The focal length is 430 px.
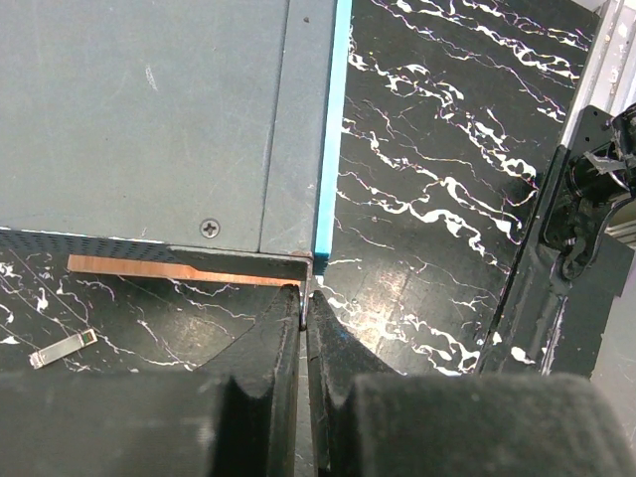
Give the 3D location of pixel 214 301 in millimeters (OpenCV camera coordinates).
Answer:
(-103, 62, 423)

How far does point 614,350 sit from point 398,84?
0.388 m

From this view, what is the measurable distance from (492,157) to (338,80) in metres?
0.432

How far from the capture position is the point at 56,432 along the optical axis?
1.19 inches

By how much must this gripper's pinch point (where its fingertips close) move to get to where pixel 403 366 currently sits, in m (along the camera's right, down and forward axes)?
(0.093, 0.111, 0.290)

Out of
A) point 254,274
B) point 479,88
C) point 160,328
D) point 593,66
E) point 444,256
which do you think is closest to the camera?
point 254,274

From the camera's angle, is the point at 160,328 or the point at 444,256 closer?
the point at 160,328

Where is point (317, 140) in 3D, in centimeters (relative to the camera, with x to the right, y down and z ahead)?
(0.0, -2.9, 12.6)

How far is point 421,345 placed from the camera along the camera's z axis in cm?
44.6

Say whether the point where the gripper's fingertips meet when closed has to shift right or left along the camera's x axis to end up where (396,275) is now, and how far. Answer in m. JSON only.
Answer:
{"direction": "right", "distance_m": 0.088}

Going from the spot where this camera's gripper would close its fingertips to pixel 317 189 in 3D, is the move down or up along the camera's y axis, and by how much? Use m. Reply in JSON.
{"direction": "up", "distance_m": 0.033}

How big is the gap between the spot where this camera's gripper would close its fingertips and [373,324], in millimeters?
309

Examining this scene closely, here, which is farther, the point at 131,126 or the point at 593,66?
the point at 593,66

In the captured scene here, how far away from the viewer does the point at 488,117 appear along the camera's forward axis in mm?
522

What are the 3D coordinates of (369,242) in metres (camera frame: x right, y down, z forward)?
(0.055, 0.005, 0.462)

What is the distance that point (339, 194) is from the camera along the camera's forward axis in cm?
46.9

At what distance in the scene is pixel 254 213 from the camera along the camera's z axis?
121mm

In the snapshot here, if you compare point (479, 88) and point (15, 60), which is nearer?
point (15, 60)

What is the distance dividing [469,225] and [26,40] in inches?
17.50

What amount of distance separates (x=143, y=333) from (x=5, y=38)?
32.5cm

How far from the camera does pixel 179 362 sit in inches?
15.96

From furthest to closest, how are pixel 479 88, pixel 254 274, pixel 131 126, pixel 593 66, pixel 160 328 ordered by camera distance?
pixel 593 66, pixel 479 88, pixel 160 328, pixel 254 274, pixel 131 126

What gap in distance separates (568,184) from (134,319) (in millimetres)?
499

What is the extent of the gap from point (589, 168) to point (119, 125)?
0.507 m

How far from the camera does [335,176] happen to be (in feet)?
0.409

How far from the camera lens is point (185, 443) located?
1.19 inches

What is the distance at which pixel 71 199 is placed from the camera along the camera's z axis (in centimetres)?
11.9
